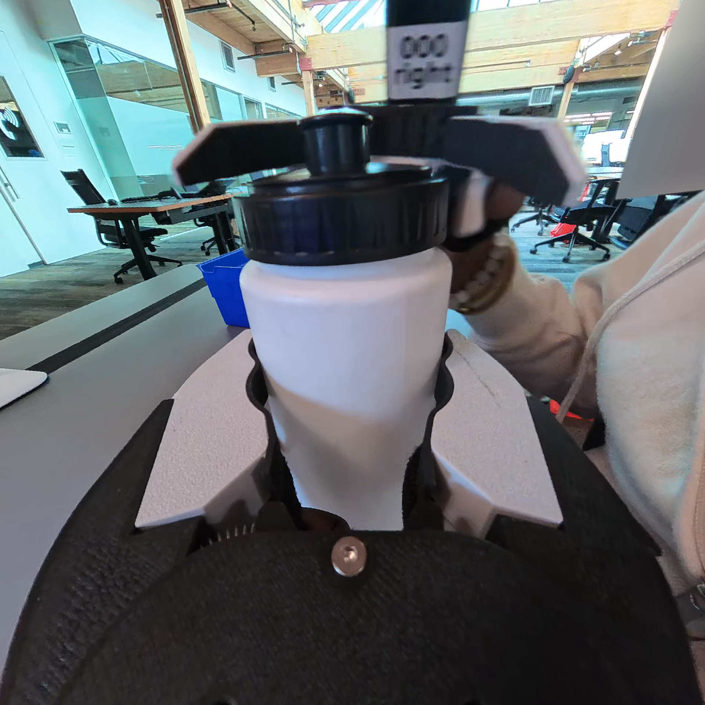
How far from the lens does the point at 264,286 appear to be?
80mm

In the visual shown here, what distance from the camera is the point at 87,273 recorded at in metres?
3.407

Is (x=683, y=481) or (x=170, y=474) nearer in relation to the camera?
(x=170, y=474)

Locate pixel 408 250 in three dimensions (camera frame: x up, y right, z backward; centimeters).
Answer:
(2.6, 1.4, -7.5)

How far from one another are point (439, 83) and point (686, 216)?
0.223 meters

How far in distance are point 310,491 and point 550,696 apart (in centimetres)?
9.3

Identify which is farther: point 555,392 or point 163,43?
point 163,43

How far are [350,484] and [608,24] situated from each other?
25.338ft

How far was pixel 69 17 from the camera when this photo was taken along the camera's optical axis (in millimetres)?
3515

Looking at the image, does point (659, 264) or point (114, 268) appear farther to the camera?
point (114, 268)

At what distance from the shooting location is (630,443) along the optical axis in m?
0.187

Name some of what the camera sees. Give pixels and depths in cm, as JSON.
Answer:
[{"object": "grey table", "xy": [87, 415], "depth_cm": 31.6}, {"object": "bottle", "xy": [345, 366], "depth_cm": 8.4}, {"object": "black lid", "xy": [341, 223], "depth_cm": 6.8}]

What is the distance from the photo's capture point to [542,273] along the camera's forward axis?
272.5 cm

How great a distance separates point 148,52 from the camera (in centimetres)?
434.9

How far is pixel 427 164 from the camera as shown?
157 millimetres

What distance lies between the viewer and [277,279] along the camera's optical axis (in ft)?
0.260

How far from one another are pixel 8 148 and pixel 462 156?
5.699m

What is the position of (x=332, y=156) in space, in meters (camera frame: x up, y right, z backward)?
(0.049, -0.005, -0.074)
